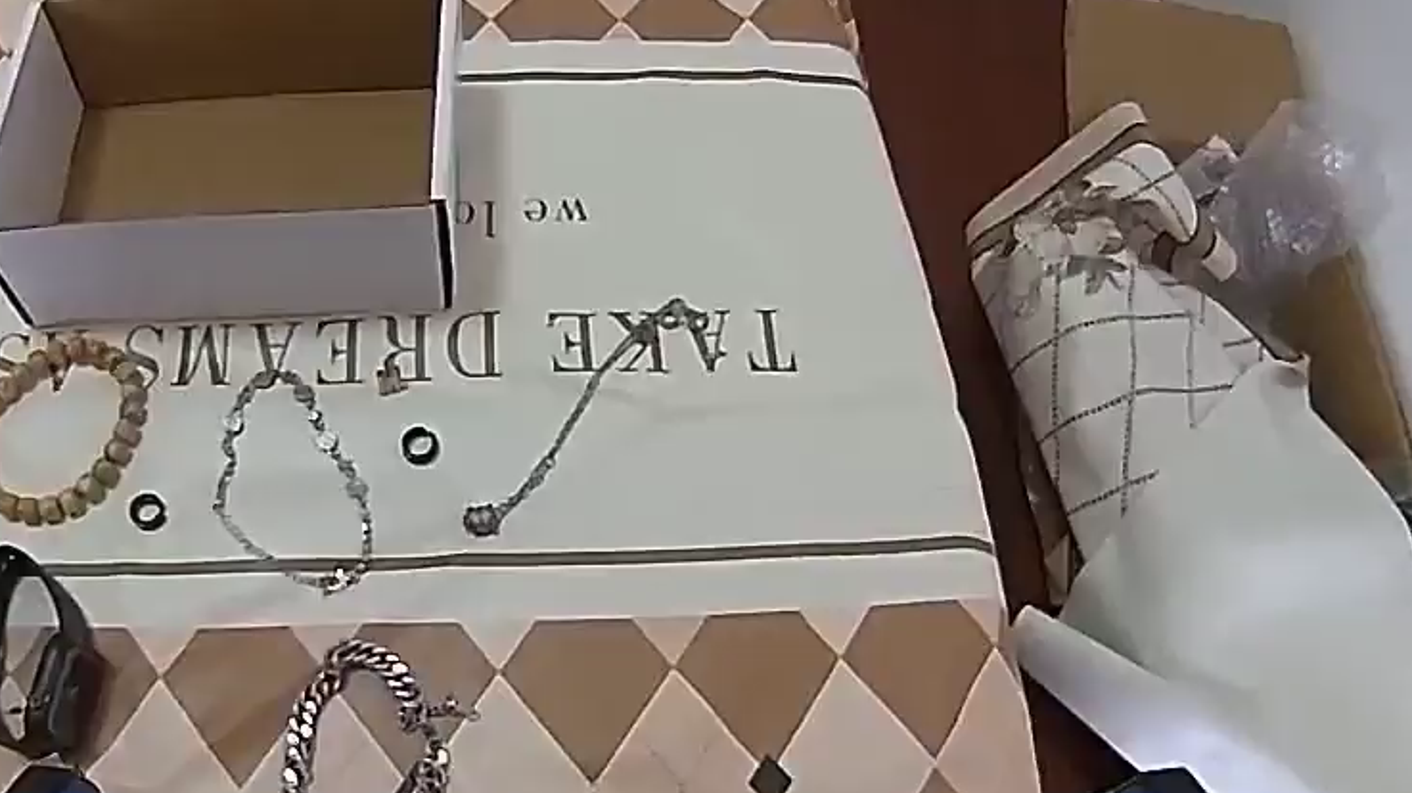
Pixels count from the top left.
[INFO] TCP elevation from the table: 270 mm
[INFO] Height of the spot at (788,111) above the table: 0 mm
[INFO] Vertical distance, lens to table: 403 mm
